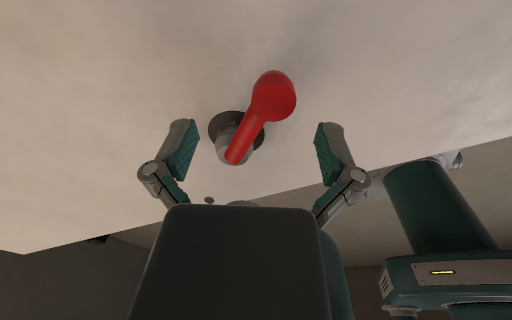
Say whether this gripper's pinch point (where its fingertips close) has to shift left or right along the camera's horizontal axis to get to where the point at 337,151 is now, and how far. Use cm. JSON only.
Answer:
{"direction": "right", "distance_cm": 3.9}

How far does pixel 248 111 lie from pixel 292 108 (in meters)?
0.034

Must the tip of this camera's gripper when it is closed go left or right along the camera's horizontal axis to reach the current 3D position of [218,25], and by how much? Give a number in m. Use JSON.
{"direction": "left", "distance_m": 0.024}

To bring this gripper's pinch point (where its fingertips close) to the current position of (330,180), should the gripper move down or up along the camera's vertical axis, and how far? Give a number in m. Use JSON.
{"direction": "down", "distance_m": 0.028}

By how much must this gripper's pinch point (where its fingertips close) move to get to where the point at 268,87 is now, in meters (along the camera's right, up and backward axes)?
(0.007, 0.020, 0.013)

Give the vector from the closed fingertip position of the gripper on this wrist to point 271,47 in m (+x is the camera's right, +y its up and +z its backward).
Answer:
(0.010, 0.058, -0.016)

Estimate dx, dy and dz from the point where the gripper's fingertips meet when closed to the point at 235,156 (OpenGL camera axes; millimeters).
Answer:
(-17, -15, -46)

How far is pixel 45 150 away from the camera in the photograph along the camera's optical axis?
0.230m

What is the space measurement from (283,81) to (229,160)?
86mm

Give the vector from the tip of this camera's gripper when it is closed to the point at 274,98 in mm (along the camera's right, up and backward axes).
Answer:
(10, 16, 8)

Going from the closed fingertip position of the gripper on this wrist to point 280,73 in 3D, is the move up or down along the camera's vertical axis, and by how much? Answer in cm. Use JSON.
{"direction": "up", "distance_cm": 3.0}

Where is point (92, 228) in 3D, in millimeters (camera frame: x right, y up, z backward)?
(-346, -145, -420)

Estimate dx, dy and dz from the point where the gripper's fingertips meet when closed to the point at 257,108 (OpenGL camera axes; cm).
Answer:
(0.1, 1.2, 0.3)

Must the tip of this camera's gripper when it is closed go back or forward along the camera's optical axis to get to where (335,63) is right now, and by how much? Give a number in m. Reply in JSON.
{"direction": "forward", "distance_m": 0.022}

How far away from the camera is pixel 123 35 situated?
134 mm

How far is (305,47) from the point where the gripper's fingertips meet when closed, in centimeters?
6.8

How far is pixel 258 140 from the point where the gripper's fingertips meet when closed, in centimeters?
8.2

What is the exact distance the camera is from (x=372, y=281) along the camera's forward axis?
124.03 inches

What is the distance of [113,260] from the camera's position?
2722mm
